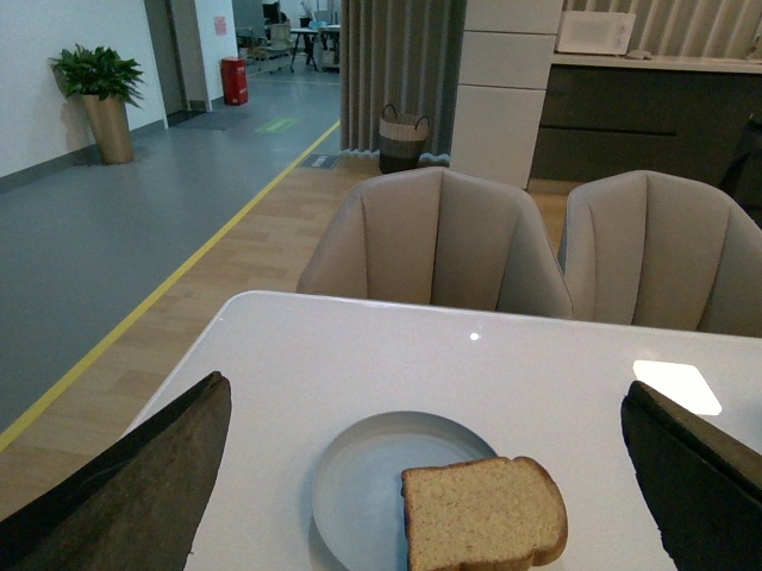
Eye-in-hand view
- EE vertical move in image to aim at the plate at 363,477: down
- the plate at 363,477 z distance from camera: 48cm
